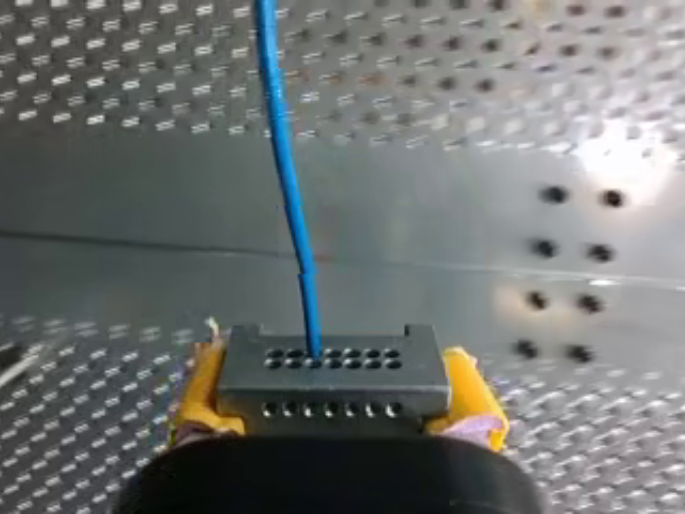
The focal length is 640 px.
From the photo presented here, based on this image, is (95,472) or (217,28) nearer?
(217,28)

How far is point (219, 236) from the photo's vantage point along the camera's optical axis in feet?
1.227

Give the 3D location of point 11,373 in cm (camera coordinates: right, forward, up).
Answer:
(-19.6, 37.7, -6.9)

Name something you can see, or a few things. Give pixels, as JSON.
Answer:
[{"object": "grey connector", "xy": [328, 371]}, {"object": "blue cable", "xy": [285, 161]}]

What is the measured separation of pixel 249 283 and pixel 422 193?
114 mm

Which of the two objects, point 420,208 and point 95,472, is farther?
point 95,472

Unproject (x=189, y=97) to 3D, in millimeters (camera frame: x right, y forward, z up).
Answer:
(-84, 356, 88)

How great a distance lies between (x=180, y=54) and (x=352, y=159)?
0.357ft

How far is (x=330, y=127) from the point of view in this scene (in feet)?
1.170

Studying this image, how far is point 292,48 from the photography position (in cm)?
34.8

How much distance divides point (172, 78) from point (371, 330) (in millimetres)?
182

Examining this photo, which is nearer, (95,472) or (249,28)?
(249,28)

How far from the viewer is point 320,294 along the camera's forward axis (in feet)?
1.243

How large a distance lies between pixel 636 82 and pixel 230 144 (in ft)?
0.717

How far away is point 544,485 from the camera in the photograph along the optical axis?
0.400m

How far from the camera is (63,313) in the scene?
389 millimetres

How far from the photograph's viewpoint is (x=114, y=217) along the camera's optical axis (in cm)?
37.4

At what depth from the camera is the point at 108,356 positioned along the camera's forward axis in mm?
395
